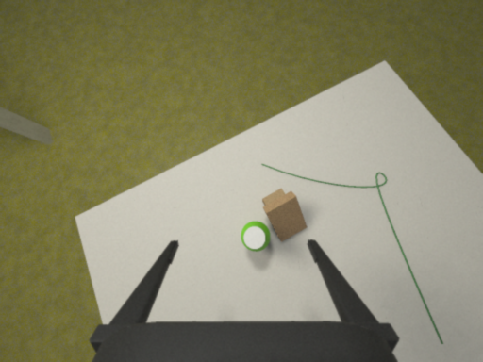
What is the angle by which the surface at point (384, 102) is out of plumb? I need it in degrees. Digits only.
90
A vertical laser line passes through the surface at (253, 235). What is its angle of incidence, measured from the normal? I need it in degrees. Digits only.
0
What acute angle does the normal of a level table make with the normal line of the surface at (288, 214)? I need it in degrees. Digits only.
49
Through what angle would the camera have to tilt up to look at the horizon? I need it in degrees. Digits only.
76
